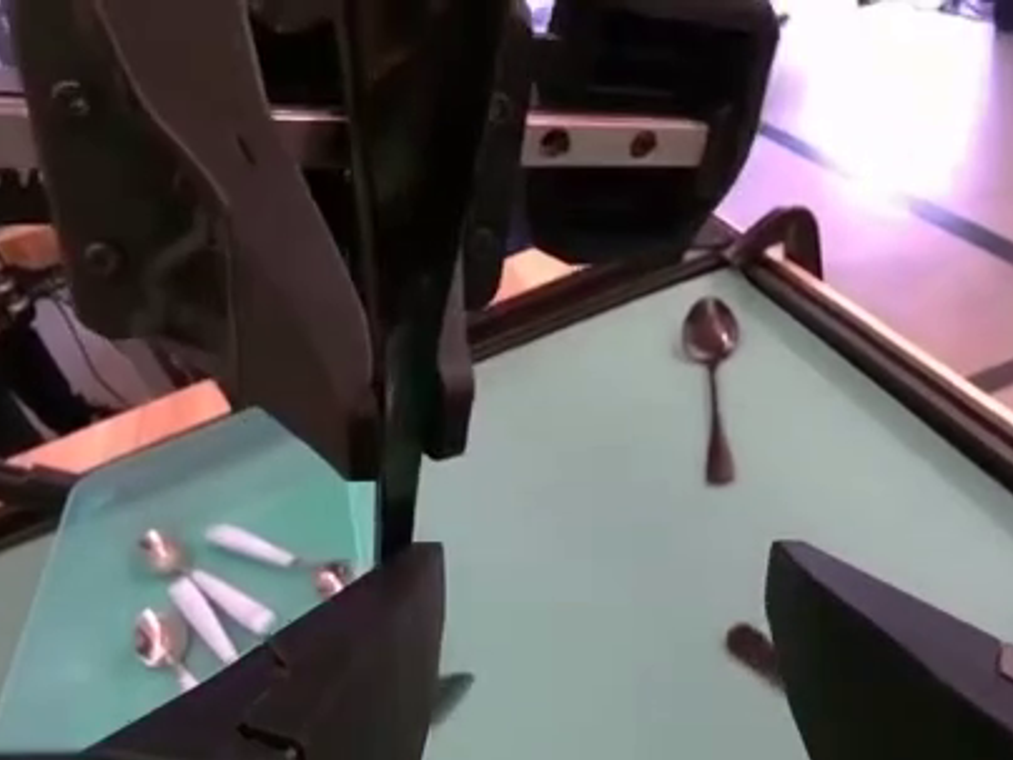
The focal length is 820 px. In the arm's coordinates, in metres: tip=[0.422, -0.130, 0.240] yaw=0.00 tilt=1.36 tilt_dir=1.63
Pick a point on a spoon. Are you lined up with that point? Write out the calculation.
Spoon: at (407, 327)
Where the gripper would land, going straight down: below the picture
Error right in the picture ≈ -0.017 m
Error up in the picture ≈ 0.007 m
Picture right, in the arm's axes = (cos(yaw), sin(yaw)) = (cos(0.00), sin(0.00)) = (1.000, 0.000)
Picture up, in the arm's axes = (-sin(yaw), cos(yaw)) = (0.000, 1.000)
Move = error right × picture right + error up × picture up = -0.017 × (1.000, 0.000) + 0.007 × (0.000, 1.000) = (-0.017, 0.007) m
New position = tip + move = (0.422, -0.130) + (-0.017, 0.007) = (0.405, -0.123) m
Distance to move = √((-0.017)² + 0.007²) = 0.018 m
Lined up (within 0.02 m)? 0.018 < 0.02, so yes
